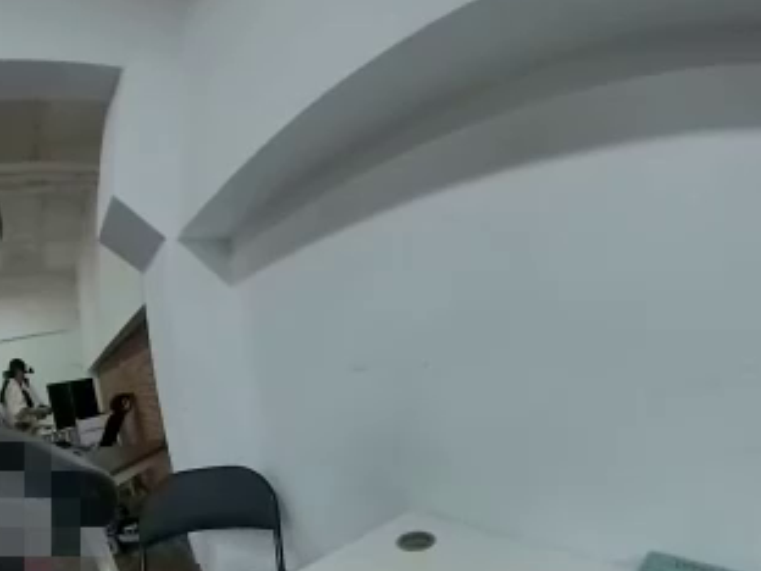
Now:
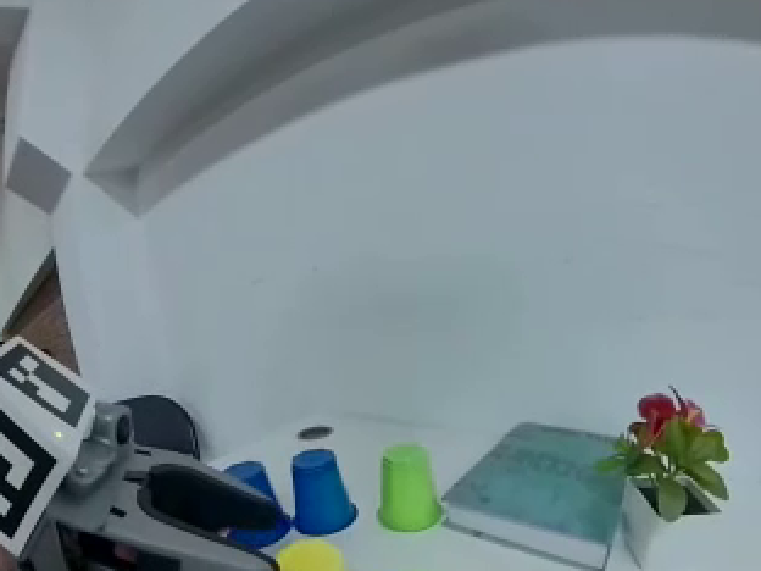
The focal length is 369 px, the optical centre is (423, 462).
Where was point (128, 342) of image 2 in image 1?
[216, 409]
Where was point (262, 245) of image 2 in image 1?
[364, 332]
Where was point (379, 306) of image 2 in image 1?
[495, 412]
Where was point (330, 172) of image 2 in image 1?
[445, 262]
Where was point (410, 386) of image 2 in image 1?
[525, 501]
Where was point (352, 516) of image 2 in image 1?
out of view
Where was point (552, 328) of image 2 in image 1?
[696, 455]
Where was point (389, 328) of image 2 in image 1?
[505, 436]
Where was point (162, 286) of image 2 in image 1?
[254, 358]
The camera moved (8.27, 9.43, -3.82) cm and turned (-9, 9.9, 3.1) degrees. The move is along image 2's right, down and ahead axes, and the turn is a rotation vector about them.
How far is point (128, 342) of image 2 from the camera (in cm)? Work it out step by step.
Match in image 1: (216, 409)
Lens distortion: too large to triangulate
Estimated depth ≈ 94.3 cm
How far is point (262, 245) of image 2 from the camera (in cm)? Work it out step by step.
Match in image 1: (364, 332)
Lens distortion: too large to triangulate
Estimated depth ≈ 66.0 cm
